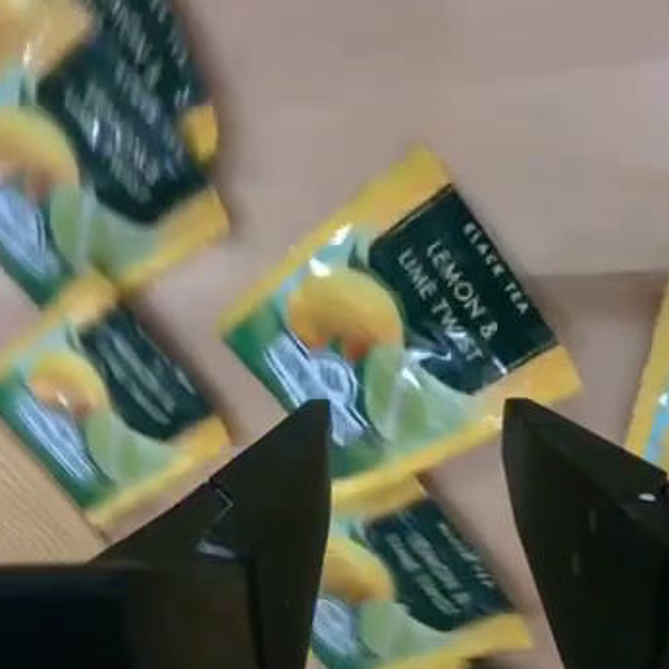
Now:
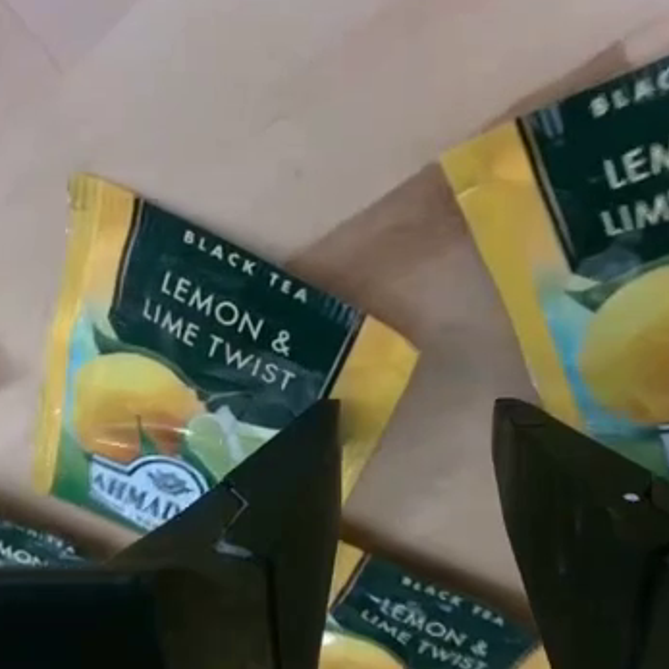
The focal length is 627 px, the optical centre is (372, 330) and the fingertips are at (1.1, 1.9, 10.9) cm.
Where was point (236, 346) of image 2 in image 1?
[455, 316]
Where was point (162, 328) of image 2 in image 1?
[408, 275]
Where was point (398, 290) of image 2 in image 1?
[585, 332]
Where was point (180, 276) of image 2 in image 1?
[445, 249]
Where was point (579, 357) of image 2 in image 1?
[665, 431]
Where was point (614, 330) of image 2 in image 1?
out of view
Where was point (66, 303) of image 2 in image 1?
[336, 221]
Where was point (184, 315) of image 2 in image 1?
[430, 275]
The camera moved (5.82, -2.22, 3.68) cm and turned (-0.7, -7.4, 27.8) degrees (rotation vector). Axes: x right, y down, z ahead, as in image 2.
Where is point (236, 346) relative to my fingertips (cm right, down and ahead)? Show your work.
Same point in image 1: (455, 316)
Lens distortion: small
Without the rotation = (455, 316) rotated by (0.7, 7.4, -27.8) degrees = (518, 251)
Shift in x = 518 - 236 = 282 px
Pixels from centre = 518 - 372 = 146 px
Depth = (focal length * move right - pixels from centre * move ahead) / shift = (627 * 5.82 - 146 * 3.68) / 282 = (3649.14 - 537.28) / 282 = 3111.86 / 282 = 11.0 cm
Right of the camera = (x - centre x) * depth / focal length = (236 - 372) * 11.0 / 627 = -2.4 cm
Down from the camera = (y - centre y) * depth / focal length = (346 - 330) * 11.0 / 627 = 0.3 cm
From the fingertips = (right, down, depth) - fingertips = (-2.4, 0.3, 11.0) - (1.1, 1.9, 10.9) = (-3.5, -1.6, 0.1) cm
Is that point where the fingertips would close? maybe
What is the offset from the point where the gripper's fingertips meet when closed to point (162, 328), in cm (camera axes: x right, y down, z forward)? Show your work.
Same point in image 1: (408, 275)
Lens distortion: small
Without the rotation = (408, 275) rotated by (0.7, 7.4, -27.8) degrees = (455, 237)
Shift in x = 455 - 162 = 293 px
Pixels from centre = 455 - 372 = 83 px
Depth = (focal length * move right - pixels from centre * move ahead) / shift = (627 * 5.82 - 83 * 3.68) / 293 = (3649.14 - 305.44) / 293 = 3343.7 / 293 = 11.4 cm
Right of the camera = (x - centre x) * depth / focal length = (162 - 372) * 11.4 / 627 = -3.8 cm
Down from the camera = (y - centre y) * depth / focal length = (328 - 330) * 11.4 / 627 = 0.0 cm
From the fingertips = (right, down, depth) - fingertips = (-3.8, 0.0, 11.4) - (1.1, 1.9, 10.9) = (-4.9, -1.9, 0.5) cm
Is that point where the fingertips would close? maybe
